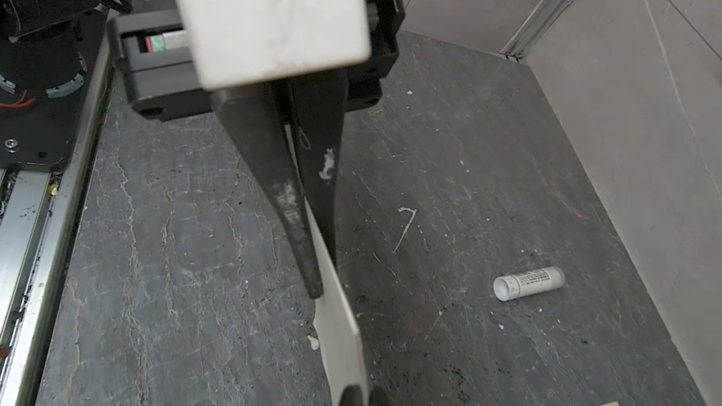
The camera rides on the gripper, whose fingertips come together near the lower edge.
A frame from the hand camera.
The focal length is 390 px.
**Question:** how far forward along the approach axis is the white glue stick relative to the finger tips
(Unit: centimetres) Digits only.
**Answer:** 29

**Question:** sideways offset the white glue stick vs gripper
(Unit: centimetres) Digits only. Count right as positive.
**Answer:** 21

